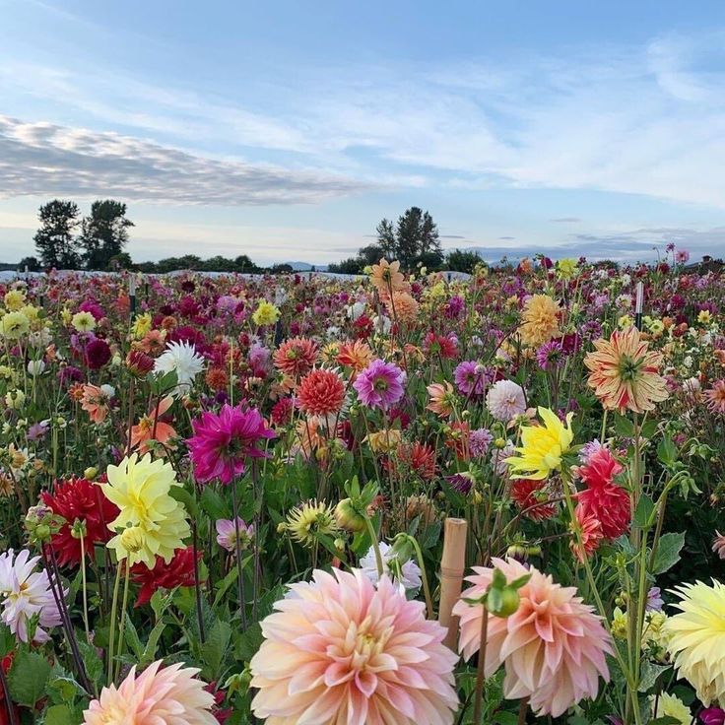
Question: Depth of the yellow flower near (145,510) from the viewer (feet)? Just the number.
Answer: 5.2

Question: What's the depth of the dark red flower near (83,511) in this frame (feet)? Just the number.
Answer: 6.0

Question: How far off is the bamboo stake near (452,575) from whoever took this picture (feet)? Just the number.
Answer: 4.4

